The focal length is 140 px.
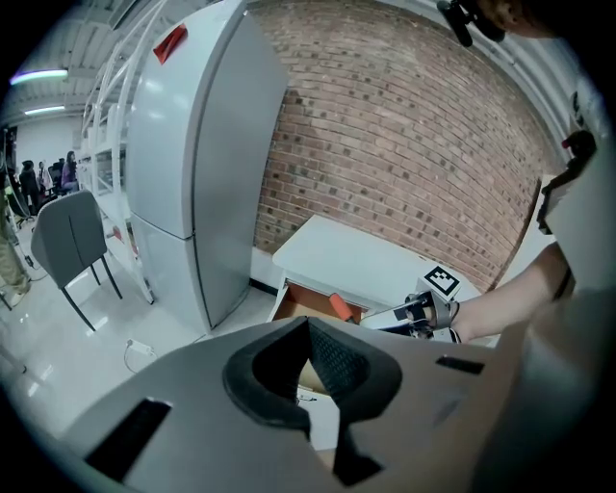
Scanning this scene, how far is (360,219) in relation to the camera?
896 mm

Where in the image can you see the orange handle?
[339, 305]

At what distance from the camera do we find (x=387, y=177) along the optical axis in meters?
0.763

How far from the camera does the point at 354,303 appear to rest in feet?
1.551

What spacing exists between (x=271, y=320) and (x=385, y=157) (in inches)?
38.81

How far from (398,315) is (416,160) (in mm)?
939

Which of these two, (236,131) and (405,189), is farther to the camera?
(405,189)

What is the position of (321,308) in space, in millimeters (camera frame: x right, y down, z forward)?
(58, 247, 558)

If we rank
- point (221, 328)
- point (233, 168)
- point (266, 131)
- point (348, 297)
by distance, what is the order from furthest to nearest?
point (221, 328) > point (266, 131) > point (233, 168) > point (348, 297)

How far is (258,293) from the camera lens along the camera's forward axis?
1220 mm

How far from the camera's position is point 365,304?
451 millimetres

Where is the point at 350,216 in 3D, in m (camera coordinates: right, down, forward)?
(0.276, -0.196, 0.900)

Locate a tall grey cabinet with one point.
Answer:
(193, 165)

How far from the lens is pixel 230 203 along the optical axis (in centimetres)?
64.0

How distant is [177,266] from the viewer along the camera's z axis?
49.6 centimetres

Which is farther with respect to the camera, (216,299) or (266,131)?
(216,299)

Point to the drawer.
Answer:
[303,309]

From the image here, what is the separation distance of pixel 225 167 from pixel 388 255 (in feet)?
2.783

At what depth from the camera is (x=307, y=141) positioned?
0.771 metres

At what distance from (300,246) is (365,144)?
72.9 centimetres
